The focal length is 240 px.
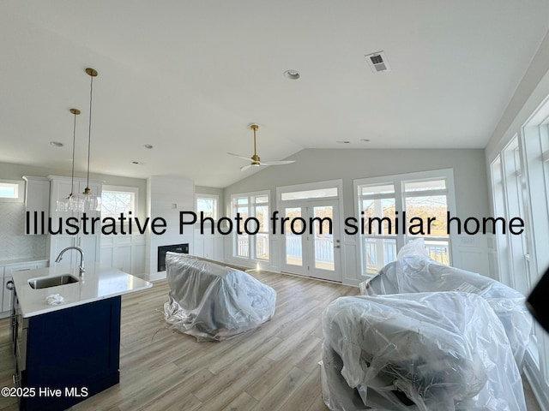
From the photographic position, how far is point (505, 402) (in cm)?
128

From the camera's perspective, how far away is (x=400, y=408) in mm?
1305

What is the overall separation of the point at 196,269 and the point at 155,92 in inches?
95.9

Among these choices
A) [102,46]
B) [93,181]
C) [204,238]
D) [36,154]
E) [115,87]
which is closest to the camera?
[102,46]

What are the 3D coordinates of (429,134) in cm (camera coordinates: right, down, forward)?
(228, -104, 349)

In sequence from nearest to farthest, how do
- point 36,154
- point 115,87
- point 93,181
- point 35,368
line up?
point 35,368 < point 115,87 < point 36,154 < point 93,181

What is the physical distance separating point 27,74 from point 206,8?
7.79ft

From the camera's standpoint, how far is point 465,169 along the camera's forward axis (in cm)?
396

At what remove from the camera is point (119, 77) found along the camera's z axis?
282cm

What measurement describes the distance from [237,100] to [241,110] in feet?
1.09

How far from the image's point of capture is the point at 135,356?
102 inches

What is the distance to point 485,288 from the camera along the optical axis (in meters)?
1.97

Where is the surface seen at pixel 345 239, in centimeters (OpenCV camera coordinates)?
(155, 74, 520)

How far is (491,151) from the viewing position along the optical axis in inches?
130

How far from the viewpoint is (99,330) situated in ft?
6.92

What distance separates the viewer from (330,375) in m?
1.65

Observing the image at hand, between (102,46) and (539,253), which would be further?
(102,46)

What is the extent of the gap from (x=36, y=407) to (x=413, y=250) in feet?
13.1

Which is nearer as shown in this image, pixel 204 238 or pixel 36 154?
pixel 36 154

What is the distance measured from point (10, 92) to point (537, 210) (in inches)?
214

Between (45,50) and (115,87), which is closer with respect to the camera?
(45,50)

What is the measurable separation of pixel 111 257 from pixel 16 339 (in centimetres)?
307

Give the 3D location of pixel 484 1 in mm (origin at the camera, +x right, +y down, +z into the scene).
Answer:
(1160, -1132, 1312)
